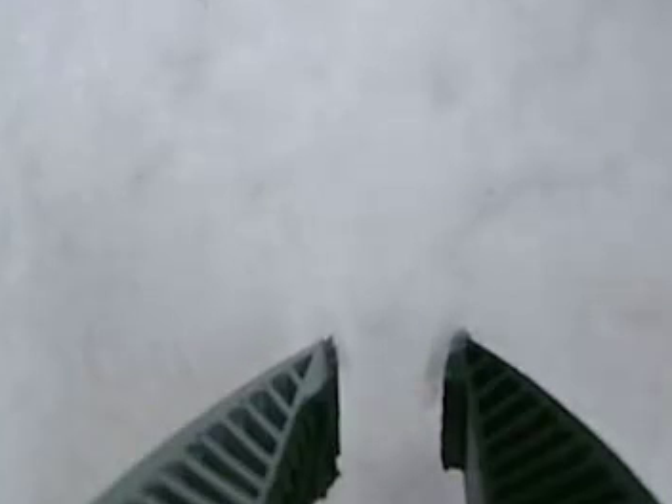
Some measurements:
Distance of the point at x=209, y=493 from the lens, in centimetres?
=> 10.1 cm
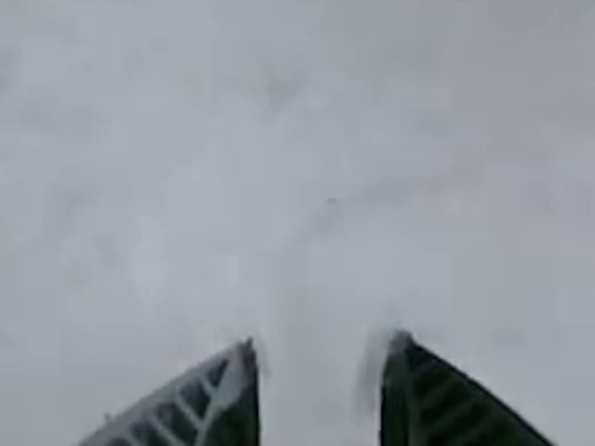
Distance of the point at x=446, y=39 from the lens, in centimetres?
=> 17.8 cm
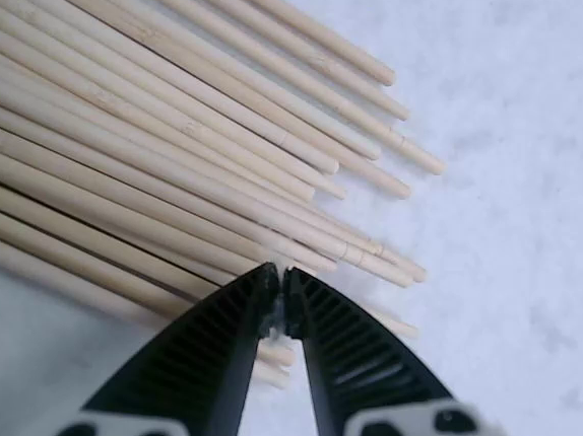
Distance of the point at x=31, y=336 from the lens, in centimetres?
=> 12.3 cm
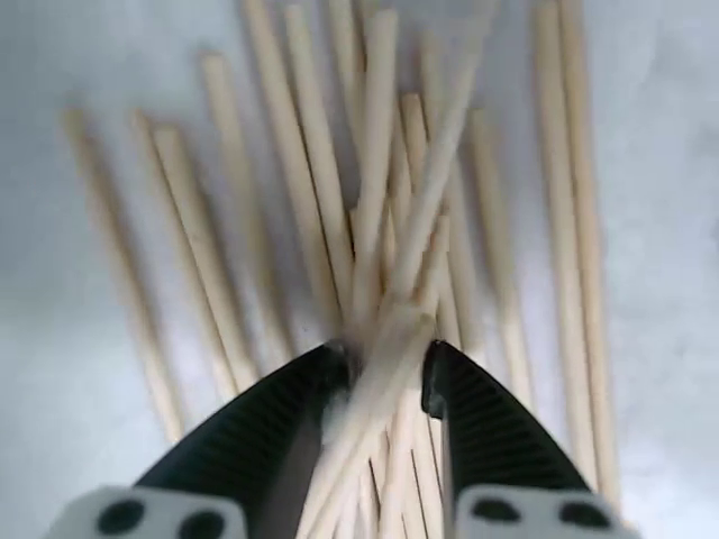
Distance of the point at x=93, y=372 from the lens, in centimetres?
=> 13.1 cm
